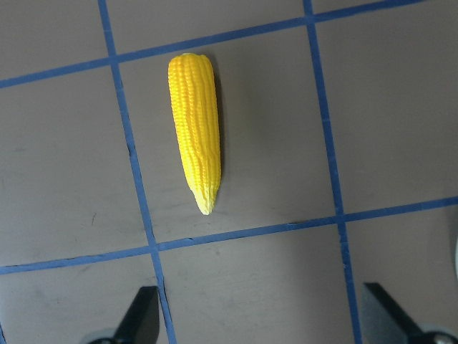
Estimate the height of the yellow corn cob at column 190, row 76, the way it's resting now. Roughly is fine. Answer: 5 cm
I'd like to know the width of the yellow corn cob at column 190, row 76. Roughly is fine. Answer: 5 cm
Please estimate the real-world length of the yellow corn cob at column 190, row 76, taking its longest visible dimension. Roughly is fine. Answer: 18 cm
